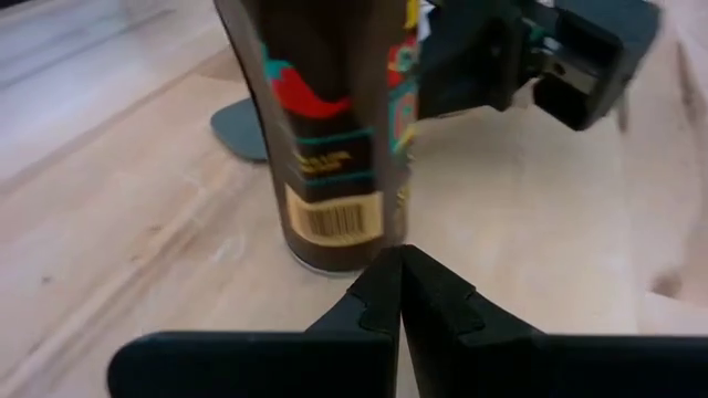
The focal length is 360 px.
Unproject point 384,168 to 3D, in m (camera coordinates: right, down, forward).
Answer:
(0.008, -0.010, 0.105)

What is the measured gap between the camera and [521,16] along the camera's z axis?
0.121 meters

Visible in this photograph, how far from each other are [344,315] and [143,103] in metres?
0.233

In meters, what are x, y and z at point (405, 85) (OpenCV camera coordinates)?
(0.012, -0.030, 0.092)

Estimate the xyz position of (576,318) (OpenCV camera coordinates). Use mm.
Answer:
(73, 38, 117)

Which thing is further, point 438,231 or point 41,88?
point 41,88

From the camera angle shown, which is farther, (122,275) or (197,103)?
(197,103)

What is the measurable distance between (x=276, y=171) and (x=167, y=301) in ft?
0.221

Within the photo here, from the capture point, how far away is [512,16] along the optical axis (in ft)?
0.395

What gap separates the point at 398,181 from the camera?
0.113 meters

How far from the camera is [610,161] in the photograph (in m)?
0.168

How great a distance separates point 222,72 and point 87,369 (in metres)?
0.205

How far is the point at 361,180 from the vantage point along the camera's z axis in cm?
10.4

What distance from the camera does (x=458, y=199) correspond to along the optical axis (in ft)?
0.516

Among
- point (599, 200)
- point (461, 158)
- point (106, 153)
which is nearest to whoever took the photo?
point (599, 200)

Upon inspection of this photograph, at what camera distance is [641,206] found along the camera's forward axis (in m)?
0.148

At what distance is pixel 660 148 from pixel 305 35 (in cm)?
18.6

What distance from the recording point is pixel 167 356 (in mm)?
35

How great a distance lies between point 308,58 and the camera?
78 millimetres

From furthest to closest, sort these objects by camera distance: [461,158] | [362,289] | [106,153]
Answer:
[106,153] → [461,158] → [362,289]

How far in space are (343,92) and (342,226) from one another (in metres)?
0.046

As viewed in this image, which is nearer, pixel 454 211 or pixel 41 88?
pixel 454 211
